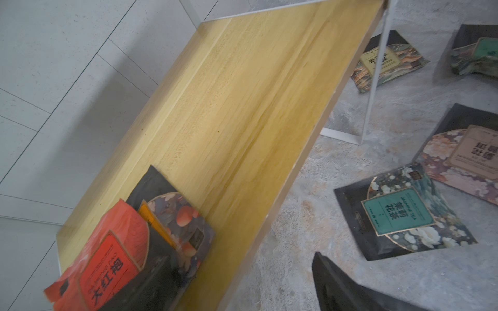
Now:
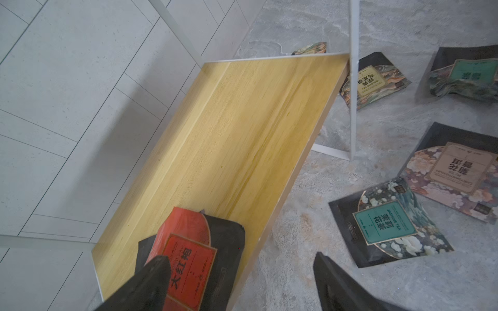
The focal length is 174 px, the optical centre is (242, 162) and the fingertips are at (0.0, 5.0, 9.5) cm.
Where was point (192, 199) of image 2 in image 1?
[180, 171]
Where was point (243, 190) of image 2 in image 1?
[245, 157]
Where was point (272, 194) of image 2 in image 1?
[284, 159]
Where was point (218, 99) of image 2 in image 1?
[216, 57]
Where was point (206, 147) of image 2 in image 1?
[200, 111]
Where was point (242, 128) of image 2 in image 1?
[245, 86]
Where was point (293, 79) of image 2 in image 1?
[312, 26]
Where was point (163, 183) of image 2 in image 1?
[145, 154]
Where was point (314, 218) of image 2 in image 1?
[317, 206]
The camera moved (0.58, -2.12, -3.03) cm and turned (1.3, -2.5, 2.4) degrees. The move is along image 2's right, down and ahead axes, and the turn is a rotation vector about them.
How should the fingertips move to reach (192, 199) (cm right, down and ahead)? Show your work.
Match in image 1: (180, 171)
Lens distortion: small, but non-square pixels can throw off triangulation
Depth by eye ≈ 15.9 cm
Right of the camera ≈ -4.5 cm
Down from the camera ≈ 3.1 cm
From the fingertips = (right, down, depth) - fingertips = (-4.5, 3.1, 15.9) - (0.0, 5.0, 9.5) = (-4.5, -1.9, 6.4) cm
If I closed now, would that point be between the fingertips? no
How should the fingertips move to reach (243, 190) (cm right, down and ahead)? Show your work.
Match in image 1: (245, 157)
Lens distortion: small
Without the rotation = (245, 157) rotated by (-1.3, 2.5, -2.4) degrees = (252, 161)
Parallax in y = 161 - 190 = -29 px
Pixels from centre = 161 - 162 = -1 px
Depth = (focal length · move down - pixels from centre · move ahead) / parallax = (174 · (-2.12) - (-1) · (-3.03)) / (-29) = (-368.88 - 3.03) / (-29) = -371.91 / (-29) = 12.8 cm
Right of the camera ≈ 0.1 cm
Down from the camera ≈ 1.9 cm
From the fingertips = (right, down, depth) - fingertips = (0.1, 1.9, 12.8) - (0.0, 5.0, 9.5) = (0.1, -3.1, 3.3) cm
If I closed now, would that point be between the fingertips? no
